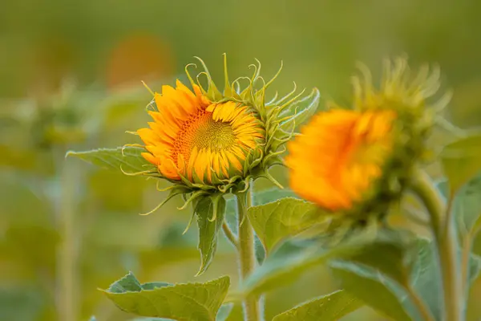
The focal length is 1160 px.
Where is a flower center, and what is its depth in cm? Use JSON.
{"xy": [203, 135], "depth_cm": 83.3}
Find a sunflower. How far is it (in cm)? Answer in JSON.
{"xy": [217, 133], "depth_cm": 83.9}
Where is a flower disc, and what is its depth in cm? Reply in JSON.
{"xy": [200, 135], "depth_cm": 83.4}
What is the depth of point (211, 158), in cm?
82.4
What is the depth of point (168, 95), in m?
0.816
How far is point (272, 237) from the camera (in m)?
0.818
